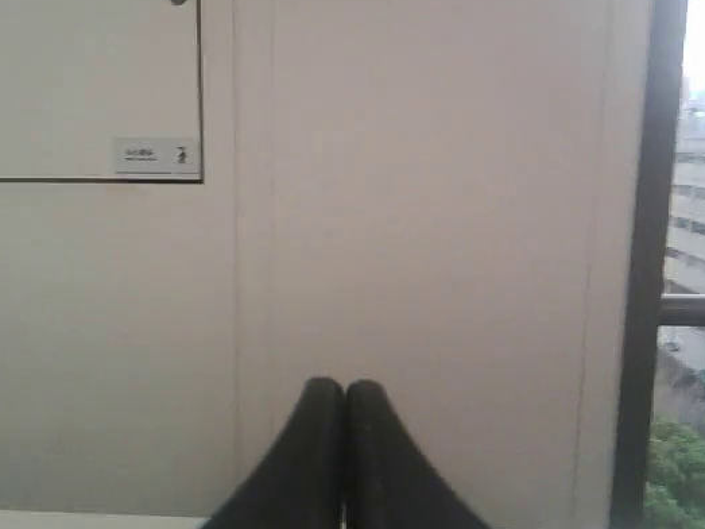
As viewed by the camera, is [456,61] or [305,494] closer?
[305,494]

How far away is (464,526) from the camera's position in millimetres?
74

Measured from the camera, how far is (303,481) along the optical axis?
0.270 feet

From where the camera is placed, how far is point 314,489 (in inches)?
3.20

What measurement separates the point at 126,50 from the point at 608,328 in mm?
685

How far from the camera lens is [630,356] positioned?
84.0 centimetres

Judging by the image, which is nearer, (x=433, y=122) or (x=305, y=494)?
(x=305, y=494)

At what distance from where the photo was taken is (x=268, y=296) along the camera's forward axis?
33.09 inches

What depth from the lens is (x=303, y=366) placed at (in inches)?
33.66

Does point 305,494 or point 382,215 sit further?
point 382,215

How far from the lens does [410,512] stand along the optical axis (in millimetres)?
76

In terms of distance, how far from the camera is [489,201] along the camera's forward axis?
81.0cm

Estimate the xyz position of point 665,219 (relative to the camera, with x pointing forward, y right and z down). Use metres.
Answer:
(0.812, 0.377, -0.055)

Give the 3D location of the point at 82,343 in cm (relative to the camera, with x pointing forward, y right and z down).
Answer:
(87.2, -35.3, 10.3)

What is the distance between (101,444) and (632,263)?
72.2 centimetres

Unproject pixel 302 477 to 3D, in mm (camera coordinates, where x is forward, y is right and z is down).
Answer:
(83, -6, 26)

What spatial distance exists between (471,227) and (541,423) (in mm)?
269

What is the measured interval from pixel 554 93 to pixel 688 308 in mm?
416

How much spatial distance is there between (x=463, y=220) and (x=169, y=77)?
0.399 metres

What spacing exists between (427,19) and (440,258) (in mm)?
284

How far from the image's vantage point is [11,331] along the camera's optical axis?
87.8 cm
